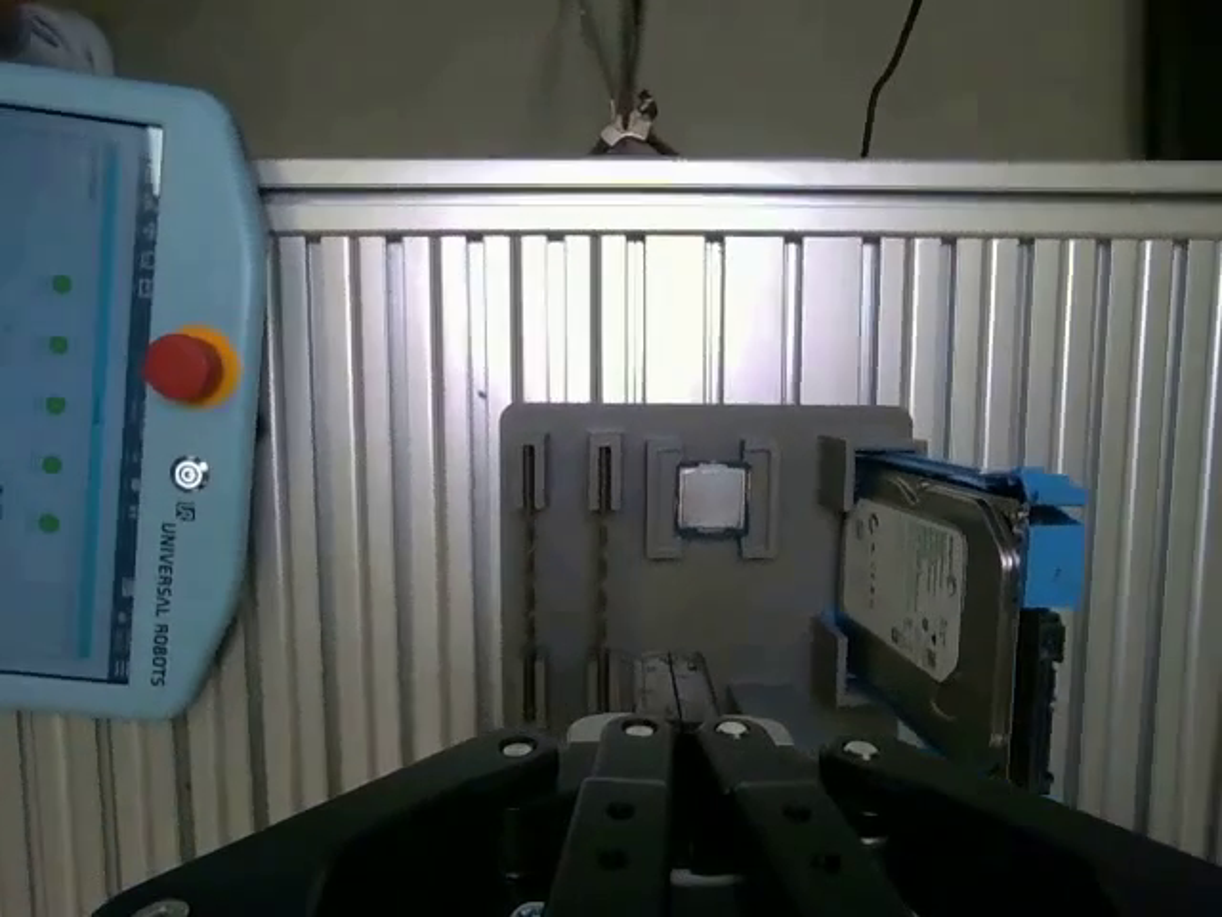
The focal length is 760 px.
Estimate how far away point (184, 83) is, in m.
1.123
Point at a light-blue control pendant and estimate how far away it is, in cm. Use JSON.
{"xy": [96, 383], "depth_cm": 34.5}
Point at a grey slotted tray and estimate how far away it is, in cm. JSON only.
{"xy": [575, 446], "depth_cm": 37.1}
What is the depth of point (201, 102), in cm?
33.1
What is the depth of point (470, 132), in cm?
113.7
